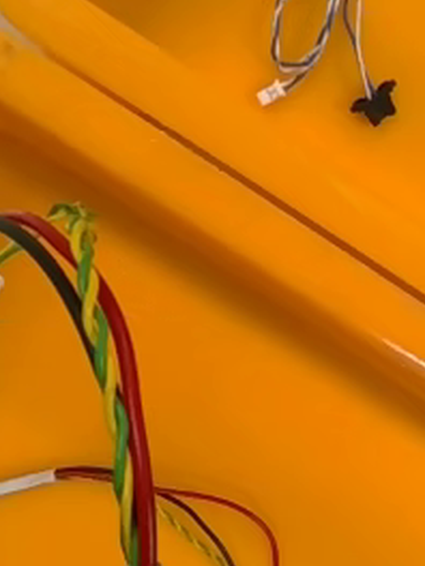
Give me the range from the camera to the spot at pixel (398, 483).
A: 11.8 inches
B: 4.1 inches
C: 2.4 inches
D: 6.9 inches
A
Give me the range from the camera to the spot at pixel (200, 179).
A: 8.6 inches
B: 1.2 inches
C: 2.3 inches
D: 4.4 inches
A
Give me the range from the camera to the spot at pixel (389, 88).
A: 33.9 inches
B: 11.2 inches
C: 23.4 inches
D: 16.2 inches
B
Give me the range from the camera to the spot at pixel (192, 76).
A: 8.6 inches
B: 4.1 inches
A
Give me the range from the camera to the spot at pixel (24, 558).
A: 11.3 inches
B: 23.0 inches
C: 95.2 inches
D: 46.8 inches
A
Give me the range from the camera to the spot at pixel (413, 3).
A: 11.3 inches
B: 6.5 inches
A
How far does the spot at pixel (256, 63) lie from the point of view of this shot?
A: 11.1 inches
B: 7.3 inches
A
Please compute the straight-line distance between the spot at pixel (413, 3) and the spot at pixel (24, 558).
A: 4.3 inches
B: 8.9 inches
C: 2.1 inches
B
